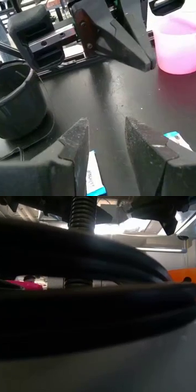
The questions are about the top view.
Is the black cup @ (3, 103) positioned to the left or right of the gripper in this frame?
Left.
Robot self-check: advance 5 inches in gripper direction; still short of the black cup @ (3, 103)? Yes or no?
yes
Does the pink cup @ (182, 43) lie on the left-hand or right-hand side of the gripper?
Right!
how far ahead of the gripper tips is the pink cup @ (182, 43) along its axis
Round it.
Approximately 31 centimetres.
